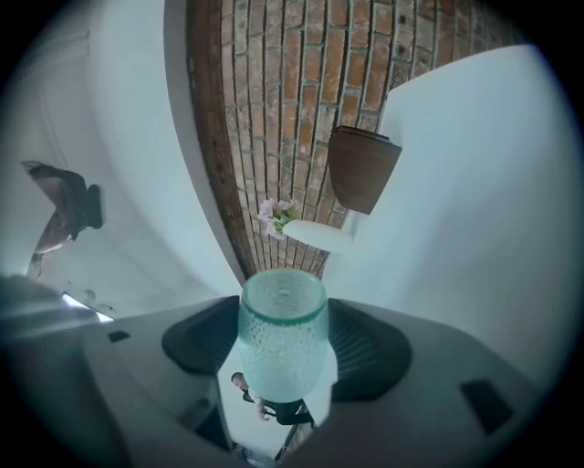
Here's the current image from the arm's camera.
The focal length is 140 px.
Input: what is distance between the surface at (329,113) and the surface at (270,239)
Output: roughly 691 mm
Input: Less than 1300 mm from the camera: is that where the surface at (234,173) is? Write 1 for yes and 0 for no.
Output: 1
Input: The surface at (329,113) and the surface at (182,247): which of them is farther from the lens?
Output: the surface at (182,247)
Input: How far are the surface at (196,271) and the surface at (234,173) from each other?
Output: roughly 1858 mm
